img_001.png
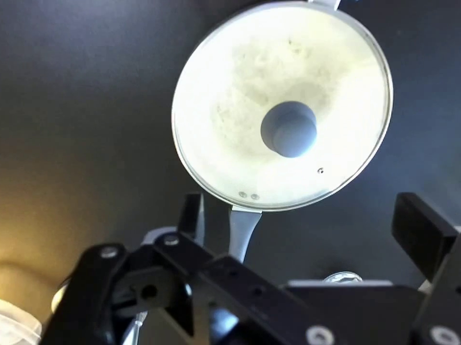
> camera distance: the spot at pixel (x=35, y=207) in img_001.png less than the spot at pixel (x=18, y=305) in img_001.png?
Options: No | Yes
Yes
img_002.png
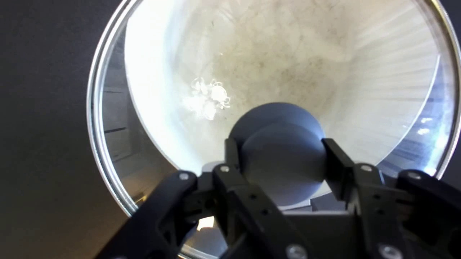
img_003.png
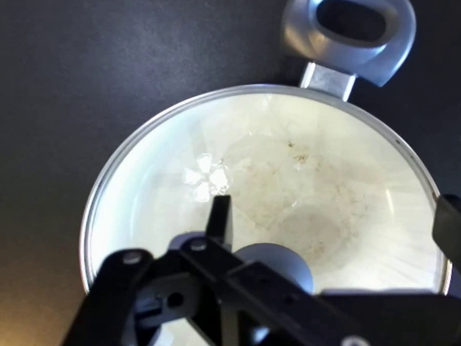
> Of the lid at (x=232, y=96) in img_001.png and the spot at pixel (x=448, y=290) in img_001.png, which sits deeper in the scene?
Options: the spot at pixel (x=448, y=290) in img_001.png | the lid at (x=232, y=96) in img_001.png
the lid at (x=232, y=96) in img_001.png
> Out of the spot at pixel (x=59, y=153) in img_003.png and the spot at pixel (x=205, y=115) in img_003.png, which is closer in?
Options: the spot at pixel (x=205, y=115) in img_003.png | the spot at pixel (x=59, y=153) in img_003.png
the spot at pixel (x=205, y=115) in img_003.png
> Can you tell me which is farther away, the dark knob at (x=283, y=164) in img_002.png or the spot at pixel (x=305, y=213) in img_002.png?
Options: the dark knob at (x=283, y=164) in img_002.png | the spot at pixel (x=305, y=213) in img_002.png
the dark knob at (x=283, y=164) in img_002.png
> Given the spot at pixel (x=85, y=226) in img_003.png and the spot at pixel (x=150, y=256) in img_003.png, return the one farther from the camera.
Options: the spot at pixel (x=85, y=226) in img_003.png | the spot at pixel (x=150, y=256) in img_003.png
the spot at pixel (x=85, y=226) in img_003.png
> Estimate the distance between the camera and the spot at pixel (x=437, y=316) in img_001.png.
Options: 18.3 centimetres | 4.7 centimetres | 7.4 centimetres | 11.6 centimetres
7.4 centimetres
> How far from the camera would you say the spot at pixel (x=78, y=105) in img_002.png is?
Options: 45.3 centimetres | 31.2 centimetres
31.2 centimetres
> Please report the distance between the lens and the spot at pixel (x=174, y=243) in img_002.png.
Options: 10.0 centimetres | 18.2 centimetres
10.0 centimetres
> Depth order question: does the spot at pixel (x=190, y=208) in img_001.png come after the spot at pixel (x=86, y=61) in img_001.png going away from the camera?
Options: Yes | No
No
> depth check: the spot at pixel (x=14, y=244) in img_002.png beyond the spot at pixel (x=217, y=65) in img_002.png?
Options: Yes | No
Yes
